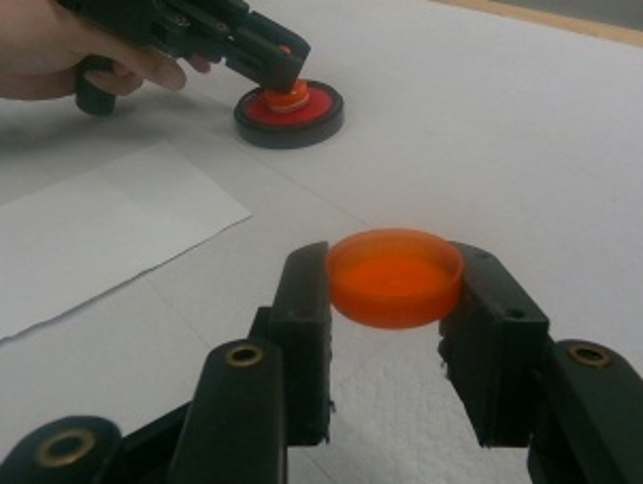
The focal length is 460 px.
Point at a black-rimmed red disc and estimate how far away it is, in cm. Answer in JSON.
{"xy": [299, 128], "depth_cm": 26.8}
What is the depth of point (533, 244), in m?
0.205
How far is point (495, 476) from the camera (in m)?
0.135
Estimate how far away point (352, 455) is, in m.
0.142
